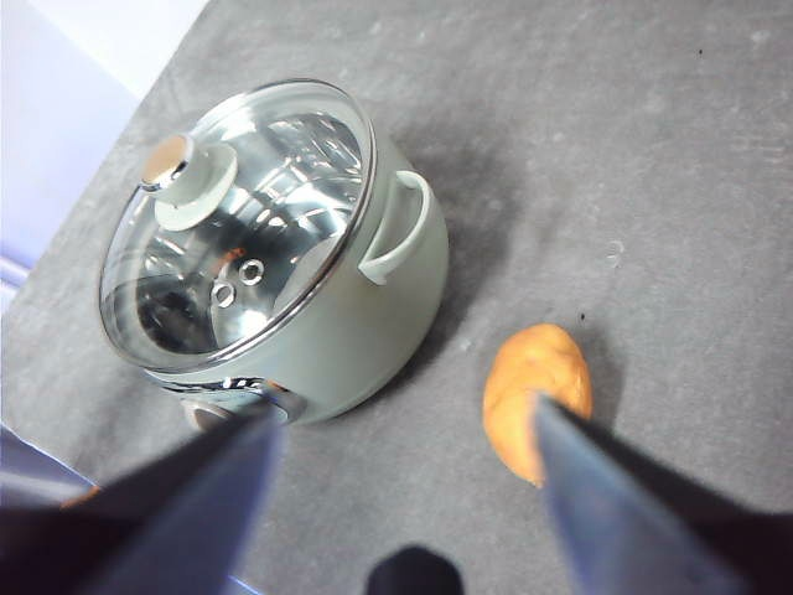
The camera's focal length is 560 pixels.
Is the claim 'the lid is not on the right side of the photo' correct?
yes
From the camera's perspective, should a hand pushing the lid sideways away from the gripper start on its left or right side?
right
